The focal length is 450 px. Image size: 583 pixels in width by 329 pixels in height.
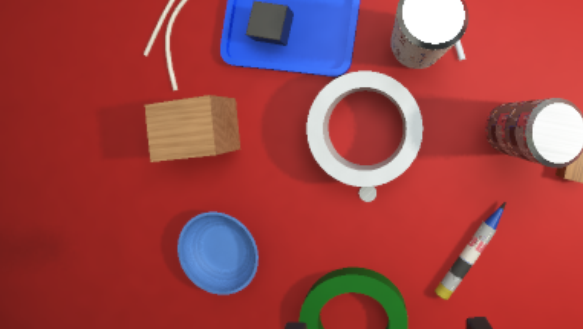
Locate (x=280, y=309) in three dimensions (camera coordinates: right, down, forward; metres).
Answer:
(-0.014, 0.162, 0.480)

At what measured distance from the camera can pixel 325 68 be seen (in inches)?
17.37

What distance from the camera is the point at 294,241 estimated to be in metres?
0.469

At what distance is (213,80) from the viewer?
467 millimetres

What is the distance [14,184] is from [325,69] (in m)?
0.445

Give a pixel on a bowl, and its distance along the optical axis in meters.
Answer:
[218,253], 0.482 meters

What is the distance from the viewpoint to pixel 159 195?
493 mm

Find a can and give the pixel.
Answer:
(539,130)

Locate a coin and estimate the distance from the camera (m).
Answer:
[368,193], 0.447 m

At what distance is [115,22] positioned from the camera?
48.3 centimetres

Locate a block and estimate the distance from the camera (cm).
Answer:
[192, 127], 39.7 cm

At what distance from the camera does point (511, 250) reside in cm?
42.6

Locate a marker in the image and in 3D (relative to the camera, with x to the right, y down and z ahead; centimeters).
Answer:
[469, 254], at (17.9, 9.2, 41.9)

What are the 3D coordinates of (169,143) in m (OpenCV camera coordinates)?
(-0.114, -0.020, 0.403)

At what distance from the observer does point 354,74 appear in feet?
1.288

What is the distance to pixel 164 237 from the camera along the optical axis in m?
0.497
